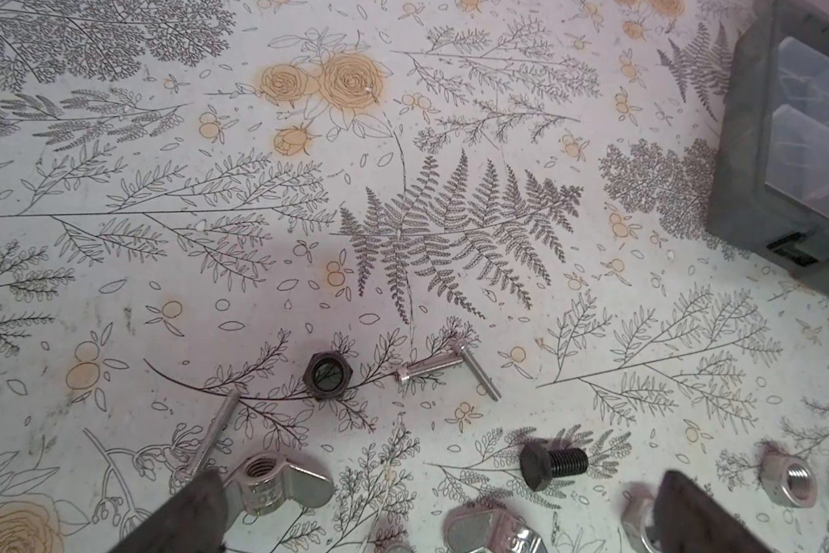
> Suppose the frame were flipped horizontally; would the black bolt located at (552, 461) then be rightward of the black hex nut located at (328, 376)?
No.
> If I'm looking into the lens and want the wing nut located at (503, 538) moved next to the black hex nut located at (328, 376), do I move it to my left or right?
Right.
